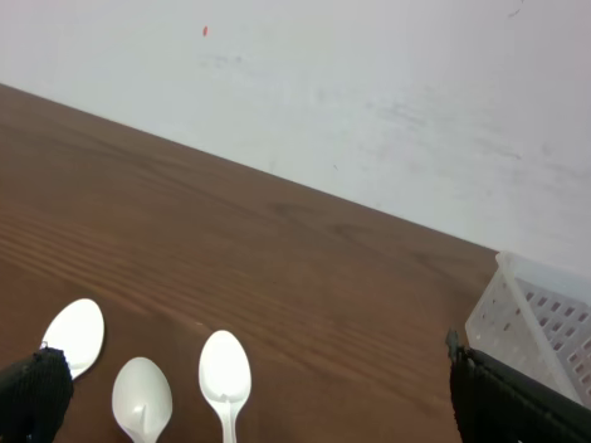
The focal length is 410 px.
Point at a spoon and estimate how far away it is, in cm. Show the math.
Location: (225, 379)
Opposite edges: (201, 392), (249, 392)
Apparent size = 249 - 201 = 48 px
True size: about 3.3 cm
Distance from the camera = focal length * true size / apparent size = 410 * 3.3 / 48 = 28.2 cm
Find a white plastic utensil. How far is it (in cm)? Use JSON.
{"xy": [74, 332], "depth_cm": 27.8}
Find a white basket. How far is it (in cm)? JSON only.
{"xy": [561, 327], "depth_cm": 38.6}
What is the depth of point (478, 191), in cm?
56.9
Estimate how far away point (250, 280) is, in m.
0.397
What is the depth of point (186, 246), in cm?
41.4
